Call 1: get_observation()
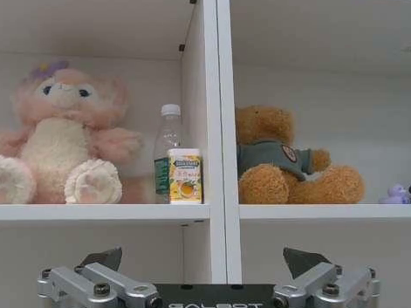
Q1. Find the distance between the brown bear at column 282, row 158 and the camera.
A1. 58.6 cm

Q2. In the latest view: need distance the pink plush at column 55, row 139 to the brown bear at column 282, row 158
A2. 36.6 cm

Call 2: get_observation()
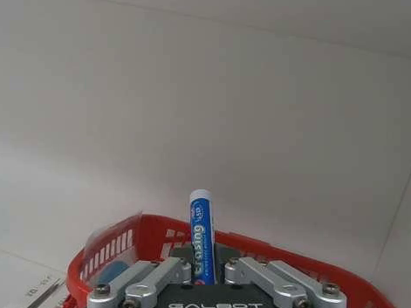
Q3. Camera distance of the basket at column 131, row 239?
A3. 32.9 cm

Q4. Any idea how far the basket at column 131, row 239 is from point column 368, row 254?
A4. 24.0 cm

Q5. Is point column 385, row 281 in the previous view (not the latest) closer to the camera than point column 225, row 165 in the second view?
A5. No

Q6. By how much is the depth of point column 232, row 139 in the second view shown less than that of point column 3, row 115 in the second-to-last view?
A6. 26.4 cm

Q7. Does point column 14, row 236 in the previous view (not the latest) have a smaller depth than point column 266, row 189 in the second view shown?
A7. No

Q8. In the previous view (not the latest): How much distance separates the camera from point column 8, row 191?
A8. 39.8 cm

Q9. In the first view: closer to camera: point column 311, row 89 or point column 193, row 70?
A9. Point column 193, row 70

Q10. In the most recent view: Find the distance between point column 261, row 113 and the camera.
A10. 35.2 cm

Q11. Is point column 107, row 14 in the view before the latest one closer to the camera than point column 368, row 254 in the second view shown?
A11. No

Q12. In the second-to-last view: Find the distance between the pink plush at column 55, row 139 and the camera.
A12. 50.4 cm

